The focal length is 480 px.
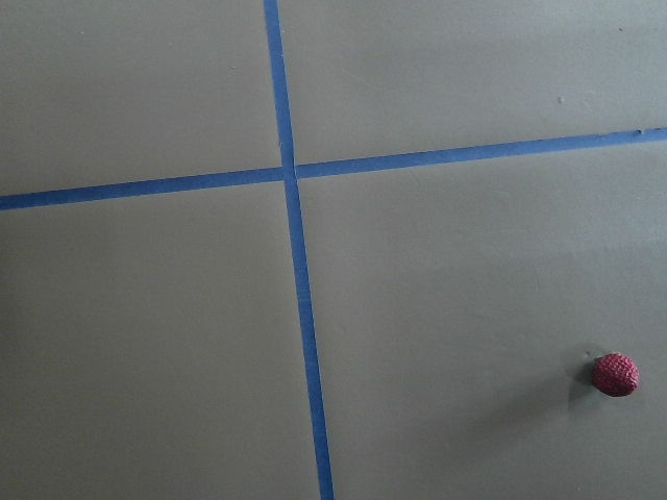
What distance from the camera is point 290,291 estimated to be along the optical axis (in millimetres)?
346

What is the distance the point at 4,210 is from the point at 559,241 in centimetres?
39.5

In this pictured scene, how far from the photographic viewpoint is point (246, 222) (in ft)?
1.13

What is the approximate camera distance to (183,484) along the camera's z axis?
0.34 meters

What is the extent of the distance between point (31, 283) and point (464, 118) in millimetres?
328

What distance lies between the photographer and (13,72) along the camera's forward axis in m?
0.33

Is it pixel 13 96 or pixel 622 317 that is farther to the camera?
pixel 622 317

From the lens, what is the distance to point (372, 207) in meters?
0.35

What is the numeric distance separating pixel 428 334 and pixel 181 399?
18.2 centimetres

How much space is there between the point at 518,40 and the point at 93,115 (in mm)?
310

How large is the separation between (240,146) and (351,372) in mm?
180

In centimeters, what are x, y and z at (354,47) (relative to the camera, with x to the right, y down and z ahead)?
(1.5, -14.8, 34.8)

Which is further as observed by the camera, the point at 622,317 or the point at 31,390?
the point at 622,317

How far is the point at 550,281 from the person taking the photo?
1.174 ft

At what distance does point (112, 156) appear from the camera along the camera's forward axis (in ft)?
1.11

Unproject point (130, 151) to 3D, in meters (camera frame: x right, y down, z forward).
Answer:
(-0.142, -0.071, 0.339)

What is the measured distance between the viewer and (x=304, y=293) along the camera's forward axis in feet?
1.14

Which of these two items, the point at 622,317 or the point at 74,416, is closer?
the point at 74,416

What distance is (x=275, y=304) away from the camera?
1.135 ft

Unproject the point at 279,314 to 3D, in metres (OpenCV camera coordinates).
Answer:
(-0.039, 0.044, 0.346)

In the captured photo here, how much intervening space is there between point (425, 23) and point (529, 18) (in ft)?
0.26
